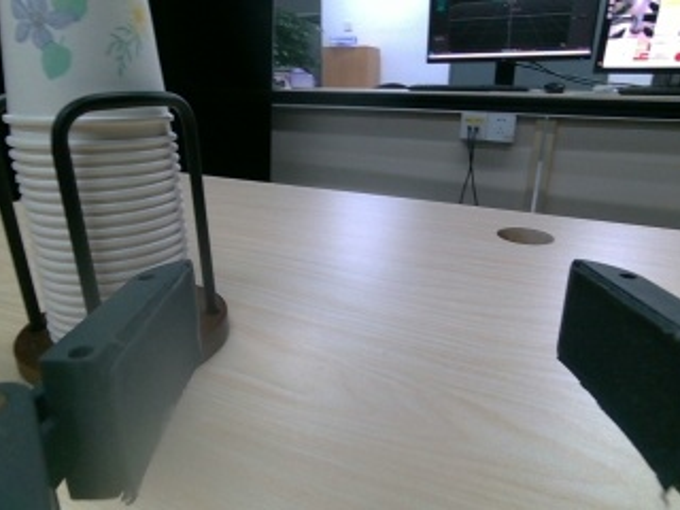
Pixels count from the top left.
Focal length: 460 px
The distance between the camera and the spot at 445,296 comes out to thirty centimetres.
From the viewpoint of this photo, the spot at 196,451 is eighteen centimetres away.
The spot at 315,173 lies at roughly one hundred seventy-five centimetres from the camera.
